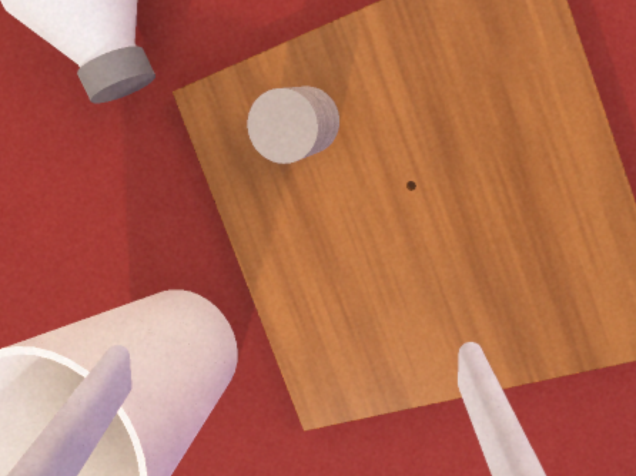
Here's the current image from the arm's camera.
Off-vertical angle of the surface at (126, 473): 8°
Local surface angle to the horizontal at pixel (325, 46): 0°
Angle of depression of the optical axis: 66°
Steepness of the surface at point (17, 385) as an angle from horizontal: 82°
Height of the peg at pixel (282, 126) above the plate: 0.030 m
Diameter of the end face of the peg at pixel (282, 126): 0.030 m
